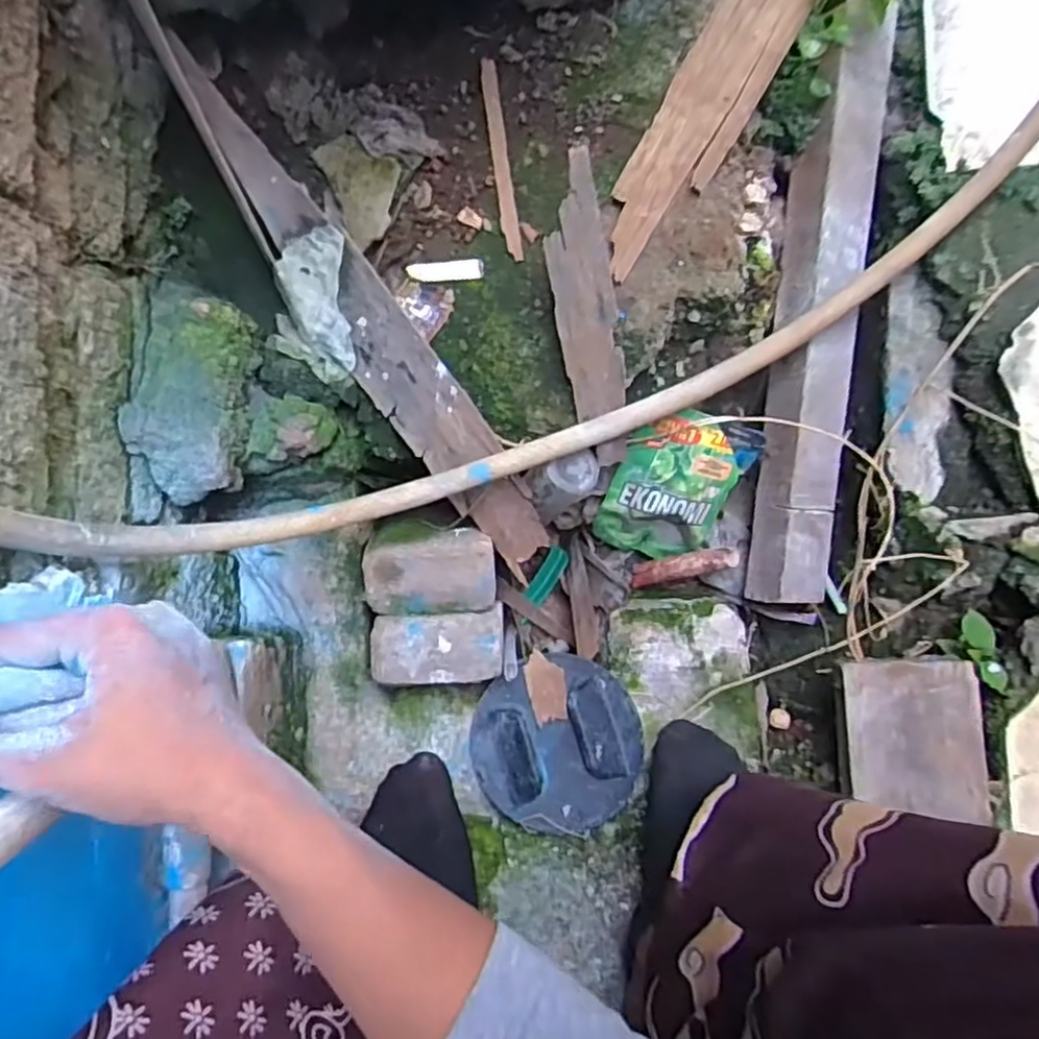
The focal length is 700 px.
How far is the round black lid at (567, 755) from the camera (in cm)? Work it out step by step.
Edge pixels: (556, 653), (557, 835)
Real size ≈ 15.1 cm
Size in pixels = √((557 − 556)² + (835 − 653)²) = 182 px
Distance from the camera = focal length × real size / size in pixels = 700 × 15.1 / 182 = 58.1 cm
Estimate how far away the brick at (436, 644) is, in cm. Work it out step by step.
Edge pixels: (369, 657), (503, 640)
Real size ≈ 11.1 cm
Size in pixels = √((503 − 369)² + (657 − 640)²) = 135 px
Distance from the camera = focal length × real size / size in pixels = 700 × 11.1 / 135 = 57.6 cm
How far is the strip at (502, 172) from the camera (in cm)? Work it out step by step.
Edge pixels: (484, 58), (516, 262)
Real size ≈ 16.2 cm
Size in pixels = √((516 − 484)² + (262 − 58)²) = 206 px
Distance from the camera = focal length × real size / size in pixels = 700 × 16.2 / 206 = 55.0 cm
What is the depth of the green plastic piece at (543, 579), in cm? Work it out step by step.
Edge pixels: (564, 549), (531, 603)
Real size ≈ 6.4 cm
Size in pixels = √((564 − 531)² + (603 − 549)²) = 63 px
Distance from the camera = focal length × real size / size in pixels = 700 × 6.4 / 63 = 71.1 cm
